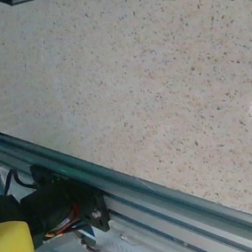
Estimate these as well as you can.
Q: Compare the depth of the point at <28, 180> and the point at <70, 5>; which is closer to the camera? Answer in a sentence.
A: Depth-wise, of the point at <28, 180> and the point at <70, 5>, the nearer is the point at <70, 5>.
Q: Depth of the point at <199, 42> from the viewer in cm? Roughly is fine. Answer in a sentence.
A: From the viewpoint of this photo, the point at <199, 42> is 27cm away.
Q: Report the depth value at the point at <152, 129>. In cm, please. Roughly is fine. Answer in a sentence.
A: Along the camera's viewing axis, the point at <152, 129> is 36cm out.
